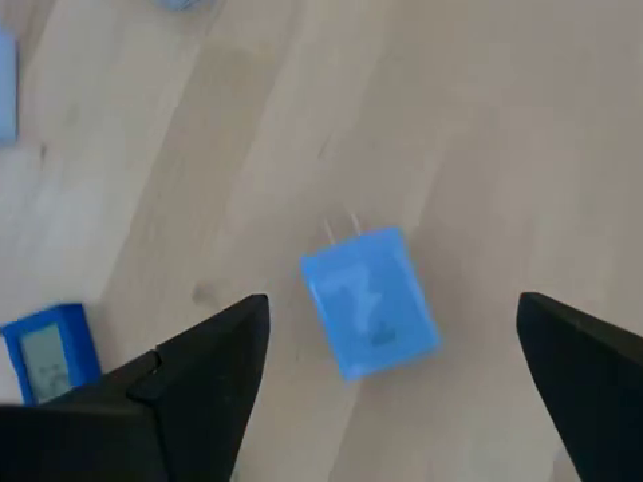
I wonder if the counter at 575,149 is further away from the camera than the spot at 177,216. no
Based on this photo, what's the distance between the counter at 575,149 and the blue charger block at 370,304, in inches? Around 4.9 in, point to point.
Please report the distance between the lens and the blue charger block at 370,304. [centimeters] 18.5 cm or so.
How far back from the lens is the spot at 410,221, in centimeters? 20.8 cm from the camera.
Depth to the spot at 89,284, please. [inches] The camera is 9.3 in from the spot at 89,284.
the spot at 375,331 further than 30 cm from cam no
